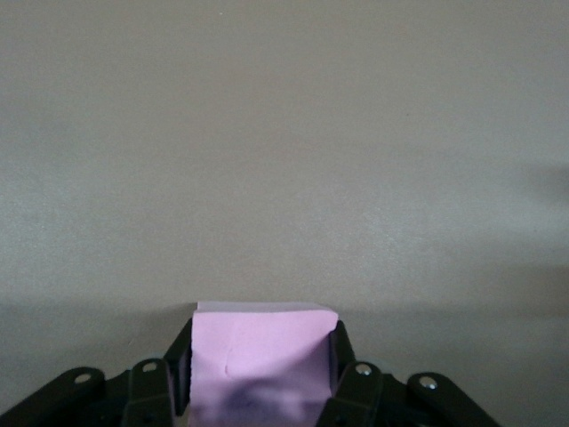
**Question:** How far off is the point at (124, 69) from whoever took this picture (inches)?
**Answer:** 8.2 in

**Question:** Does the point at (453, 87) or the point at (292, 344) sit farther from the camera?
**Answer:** the point at (453, 87)

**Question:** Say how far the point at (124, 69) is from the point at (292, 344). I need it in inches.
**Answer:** 7.4 in

